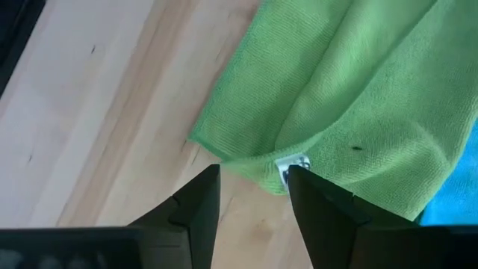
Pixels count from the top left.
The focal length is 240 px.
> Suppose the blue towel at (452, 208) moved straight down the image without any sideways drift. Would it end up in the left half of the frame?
no
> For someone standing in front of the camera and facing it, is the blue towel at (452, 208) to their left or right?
left
